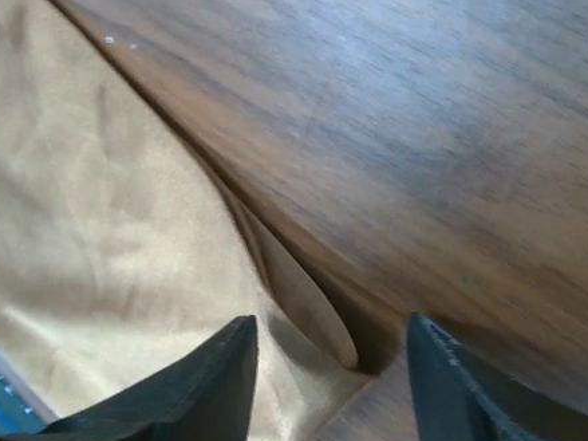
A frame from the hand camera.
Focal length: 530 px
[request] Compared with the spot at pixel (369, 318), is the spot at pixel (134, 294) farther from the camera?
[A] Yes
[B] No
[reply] A
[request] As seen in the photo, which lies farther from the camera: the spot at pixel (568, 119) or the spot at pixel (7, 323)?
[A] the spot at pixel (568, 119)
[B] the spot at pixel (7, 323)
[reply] B
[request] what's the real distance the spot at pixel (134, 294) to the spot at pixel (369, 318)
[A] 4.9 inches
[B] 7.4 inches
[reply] A
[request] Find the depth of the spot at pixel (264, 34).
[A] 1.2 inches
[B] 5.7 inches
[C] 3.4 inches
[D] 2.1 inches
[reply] B
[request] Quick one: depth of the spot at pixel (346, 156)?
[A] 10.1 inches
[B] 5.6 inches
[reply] B
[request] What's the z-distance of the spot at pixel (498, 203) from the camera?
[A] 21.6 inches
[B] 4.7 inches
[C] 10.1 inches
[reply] B
